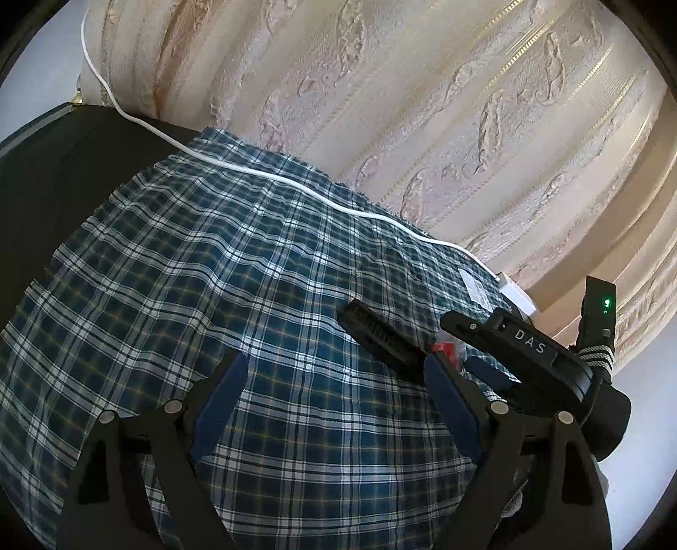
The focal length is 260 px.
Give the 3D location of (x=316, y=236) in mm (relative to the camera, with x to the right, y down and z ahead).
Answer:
(-18, -49, 276)

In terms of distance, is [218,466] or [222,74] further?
[222,74]

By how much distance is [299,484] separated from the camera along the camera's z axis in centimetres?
11.8

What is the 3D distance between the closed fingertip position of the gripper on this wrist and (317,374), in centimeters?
5.5

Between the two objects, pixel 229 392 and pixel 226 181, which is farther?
pixel 226 181

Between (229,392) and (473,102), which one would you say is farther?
(473,102)

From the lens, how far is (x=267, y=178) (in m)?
0.310

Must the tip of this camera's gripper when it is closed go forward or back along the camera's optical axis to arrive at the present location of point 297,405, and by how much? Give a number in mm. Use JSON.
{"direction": "forward", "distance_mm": 23}

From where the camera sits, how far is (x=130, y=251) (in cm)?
15.3

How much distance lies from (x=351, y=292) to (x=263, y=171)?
198 millimetres

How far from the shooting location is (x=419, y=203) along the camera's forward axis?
1.347 feet

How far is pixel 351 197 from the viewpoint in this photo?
38.9 centimetres

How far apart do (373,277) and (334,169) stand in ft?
0.661

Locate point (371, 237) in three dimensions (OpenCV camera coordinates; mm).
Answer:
(50, -59, 337)

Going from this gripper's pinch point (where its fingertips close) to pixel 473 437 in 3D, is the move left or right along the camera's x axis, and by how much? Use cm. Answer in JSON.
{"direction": "right", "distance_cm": 4.4}

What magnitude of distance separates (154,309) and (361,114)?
32.9 cm

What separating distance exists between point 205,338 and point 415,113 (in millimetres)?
347

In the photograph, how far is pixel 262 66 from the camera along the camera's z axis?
0.250 meters

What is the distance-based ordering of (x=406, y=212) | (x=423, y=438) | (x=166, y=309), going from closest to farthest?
(x=166, y=309) → (x=423, y=438) → (x=406, y=212)

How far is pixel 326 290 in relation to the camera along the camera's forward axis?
233 millimetres

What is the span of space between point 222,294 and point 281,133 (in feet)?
0.908

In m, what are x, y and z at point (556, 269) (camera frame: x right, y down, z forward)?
(0.563, -0.033, 0.473)

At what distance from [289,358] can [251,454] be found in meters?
0.072

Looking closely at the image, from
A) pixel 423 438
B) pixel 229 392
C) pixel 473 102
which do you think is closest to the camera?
pixel 229 392

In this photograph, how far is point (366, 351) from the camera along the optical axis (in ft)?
0.697

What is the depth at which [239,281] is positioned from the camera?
193mm

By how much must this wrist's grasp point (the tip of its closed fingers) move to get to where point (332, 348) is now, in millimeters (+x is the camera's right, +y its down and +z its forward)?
(0, 16, 66)
